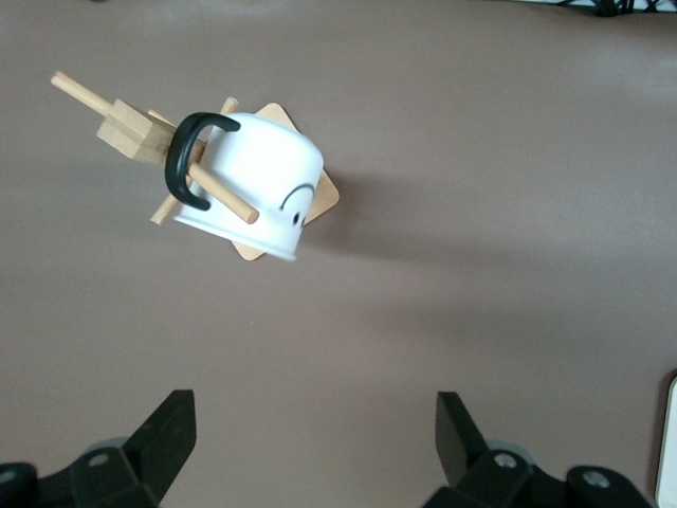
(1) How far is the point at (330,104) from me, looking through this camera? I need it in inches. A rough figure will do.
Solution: I'd estimate 22 inches.
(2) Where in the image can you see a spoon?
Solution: I can't see the spoon here.
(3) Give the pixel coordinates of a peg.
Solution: (218,196)
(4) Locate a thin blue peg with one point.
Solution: I'd need a view that shows the thin blue peg, and this one doesn't.
